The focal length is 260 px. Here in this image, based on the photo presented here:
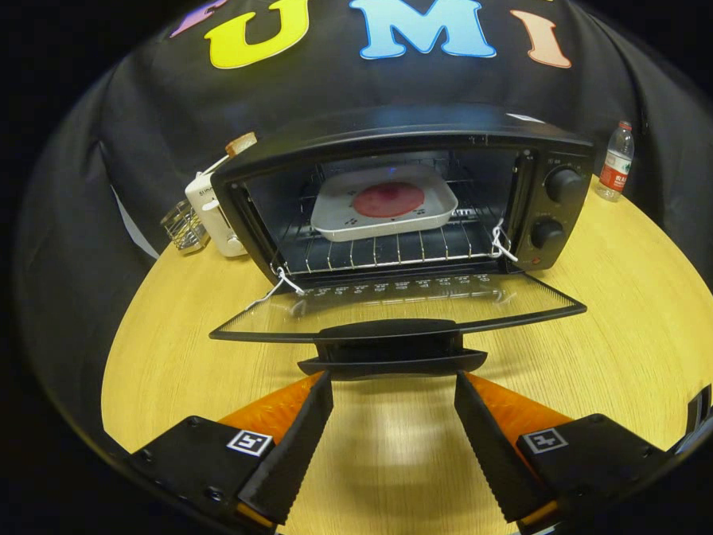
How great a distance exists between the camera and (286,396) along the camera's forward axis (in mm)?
118

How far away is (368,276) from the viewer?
0.878 feet

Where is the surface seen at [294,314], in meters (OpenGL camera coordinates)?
(-0.069, -0.057, -0.274)

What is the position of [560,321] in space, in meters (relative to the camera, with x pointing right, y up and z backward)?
(0.204, -0.062, -0.199)

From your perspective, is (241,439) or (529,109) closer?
(241,439)

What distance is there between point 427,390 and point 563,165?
9.27 inches

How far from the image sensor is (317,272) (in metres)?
0.27

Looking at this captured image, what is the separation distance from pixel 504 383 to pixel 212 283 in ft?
1.32

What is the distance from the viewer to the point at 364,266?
264mm

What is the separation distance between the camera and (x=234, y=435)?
6.9 cm

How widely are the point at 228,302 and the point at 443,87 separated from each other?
2.231 feet

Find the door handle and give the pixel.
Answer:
[391,349]

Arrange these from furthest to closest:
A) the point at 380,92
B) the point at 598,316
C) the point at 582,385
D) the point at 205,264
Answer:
the point at 380,92, the point at 205,264, the point at 598,316, the point at 582,385

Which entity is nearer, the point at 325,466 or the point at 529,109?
the point at 325,466

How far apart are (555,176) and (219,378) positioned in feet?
1.28

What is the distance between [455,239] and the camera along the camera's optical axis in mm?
258

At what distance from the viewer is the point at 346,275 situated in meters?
0.27

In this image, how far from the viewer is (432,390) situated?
0.19 m
